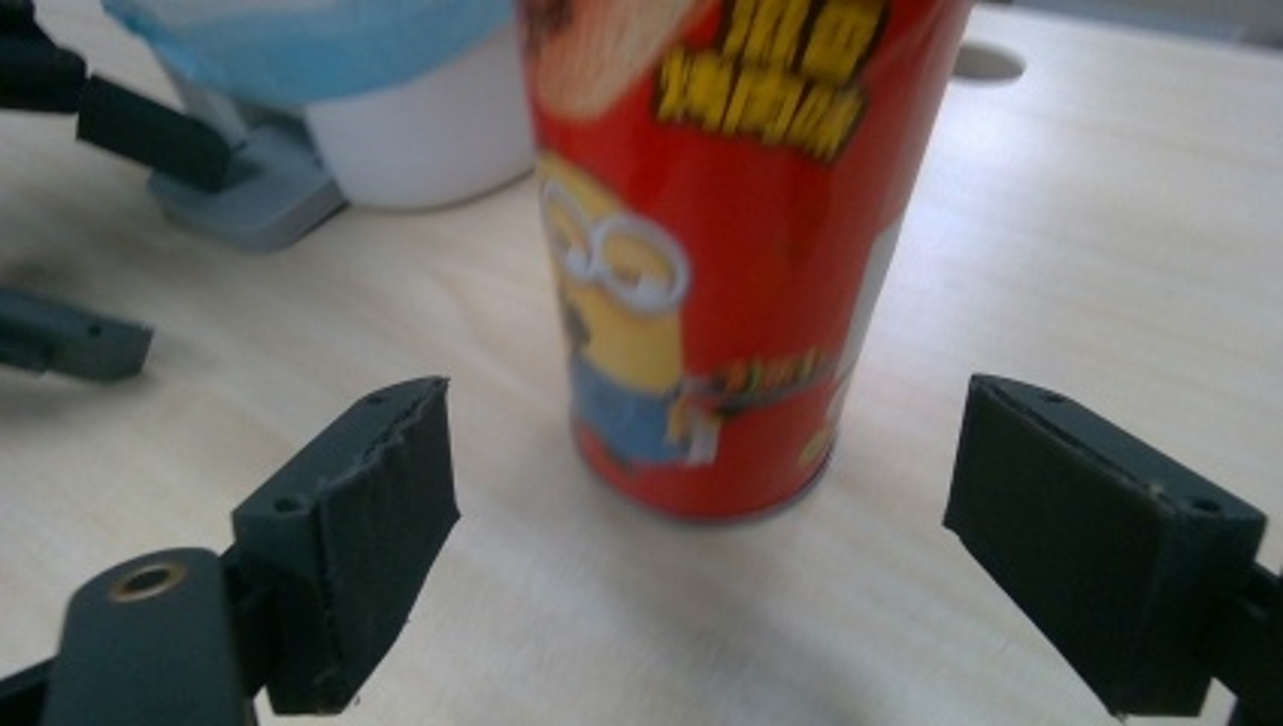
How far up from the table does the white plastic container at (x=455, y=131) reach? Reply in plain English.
It stands 2.0 in high.
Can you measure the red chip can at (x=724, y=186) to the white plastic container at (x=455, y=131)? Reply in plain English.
Approximately 6.2 in.
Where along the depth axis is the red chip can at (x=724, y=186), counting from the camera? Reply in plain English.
Close to 3.5 in.
